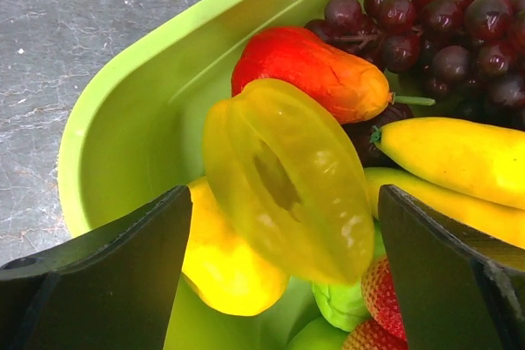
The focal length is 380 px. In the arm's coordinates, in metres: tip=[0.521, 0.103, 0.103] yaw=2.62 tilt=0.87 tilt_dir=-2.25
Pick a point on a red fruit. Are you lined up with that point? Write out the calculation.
Red fruit: pixel (370, 341)
Where the gripper would land if lowered straight down: (285, 192)
Offset right in the picture ≈ 0.038 m
Offset up in the picture ≈ -0.068 m
Picture right, in the arm's axes = (cos(yaw), sin(yaw)) = (cos(2.62), sin(2.62)) = (-0.867, 0.498)
Picture up, in the arm's axes = (-sin(yaw), cos(yaw)) = (-0.498, -0.867)
Move = offset right × picture right + offset up × picture up = 0.038 × (-0.867, 0.498) + (-0.068) × (-0.498, -0.867) = (0.001, 0.078) m
New position = tip + move = (0.521, 0.103) + (0.001, 0.078) = (0.522, 0.181) m
Length of the move = √(0.001² + 0.078²) = 0.078 m
Lined up (within 0.02 m)? 0.078 ≥ 0.02, so no
